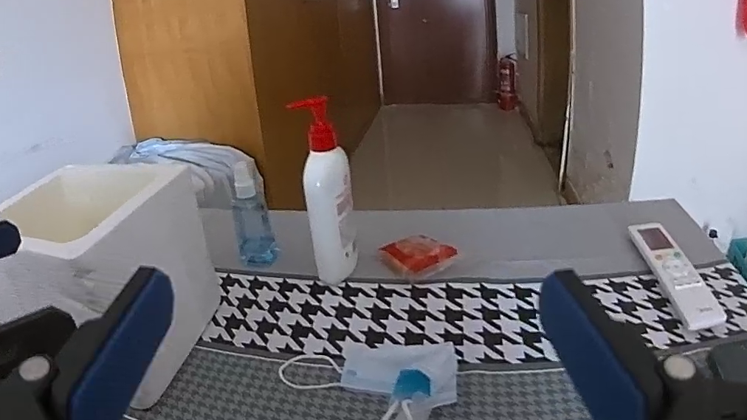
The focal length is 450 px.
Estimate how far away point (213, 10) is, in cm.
147.8
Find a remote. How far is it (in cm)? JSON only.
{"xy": [676, 276], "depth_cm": 36.6}
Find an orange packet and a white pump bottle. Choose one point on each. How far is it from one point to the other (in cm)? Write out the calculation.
Orange packet: pixel (418, 254), depth ≈ 47.8 cm
White pump bottle: pixel (329, 210), depth ≈ 45.1 cm
Offset across the image ≈ 10.8 cm
Depth offset = 47.8 − 45.1 = 2.7 cm
Total distance = √(offset across the image² + depth offset²) = √(10.8² + 2.7²) = 11.1 cm
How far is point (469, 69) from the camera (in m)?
3.824
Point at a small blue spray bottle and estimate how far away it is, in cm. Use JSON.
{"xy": [252, 221], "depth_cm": 51.1}
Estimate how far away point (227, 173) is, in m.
1.480
